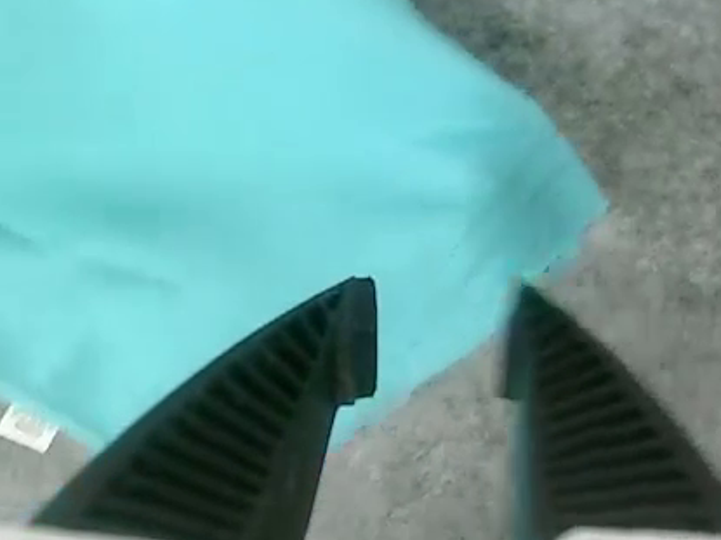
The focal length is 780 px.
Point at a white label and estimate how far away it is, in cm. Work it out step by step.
Pixel: (18, 426)
Edge pixels: (1, 417), (51, 443)
Span in the image = √((51 - 1)² + (443 - 417)²) = 56 px
Real span ≈ 1.5 cm
Distance = focal length × real span / span in the image = 780 × 1.5 / 56 = 20.9 cm
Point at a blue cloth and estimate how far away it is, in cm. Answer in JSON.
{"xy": [153, 113], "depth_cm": 18.7}
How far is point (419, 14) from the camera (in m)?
0.19
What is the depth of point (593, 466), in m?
0.09
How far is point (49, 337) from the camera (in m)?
0.20
